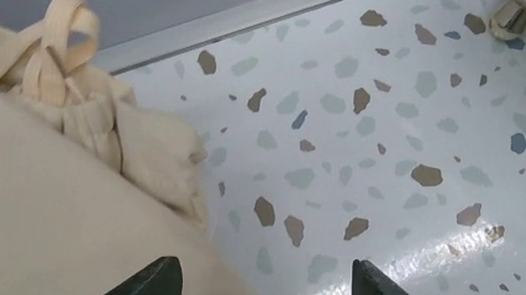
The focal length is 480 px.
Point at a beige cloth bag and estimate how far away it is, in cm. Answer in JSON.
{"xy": [43, 72], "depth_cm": 20.3}
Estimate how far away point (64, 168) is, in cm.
18.5
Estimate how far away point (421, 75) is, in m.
0.350
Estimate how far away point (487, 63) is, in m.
0.354
